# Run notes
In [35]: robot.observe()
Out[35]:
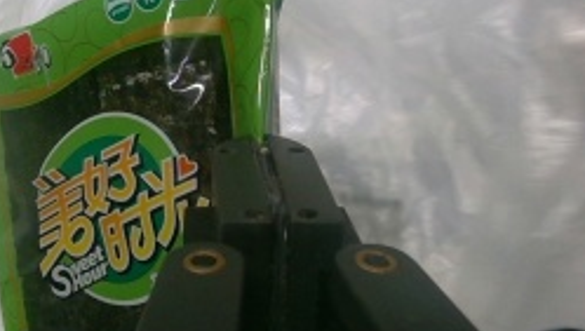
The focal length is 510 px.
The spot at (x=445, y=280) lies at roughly 0.18 m from the camera.
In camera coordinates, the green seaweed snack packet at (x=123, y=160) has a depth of 0.13 m.
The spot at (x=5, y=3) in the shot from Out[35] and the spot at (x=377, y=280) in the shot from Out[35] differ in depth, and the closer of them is the spot at (x=377, y=280) in the shot from Out[35].
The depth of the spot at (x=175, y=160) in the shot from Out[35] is 0.12 m.
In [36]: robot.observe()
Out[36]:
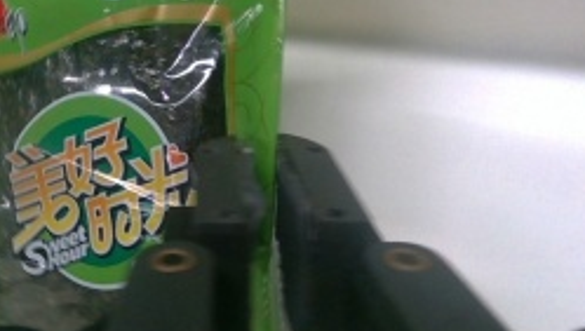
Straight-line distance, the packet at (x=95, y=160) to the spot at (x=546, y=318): 0.11 m.
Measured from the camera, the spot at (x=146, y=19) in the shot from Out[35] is 0.12 m away.
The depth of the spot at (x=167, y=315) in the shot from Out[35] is 0.06 m.
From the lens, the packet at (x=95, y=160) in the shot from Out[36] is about 0.12 m away.
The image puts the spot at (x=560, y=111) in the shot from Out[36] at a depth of 0.14 m.
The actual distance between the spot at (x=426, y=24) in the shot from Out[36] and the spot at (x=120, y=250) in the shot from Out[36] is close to 0.10 m.
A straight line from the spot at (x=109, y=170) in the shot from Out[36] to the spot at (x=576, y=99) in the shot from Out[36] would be 0.12 m long.
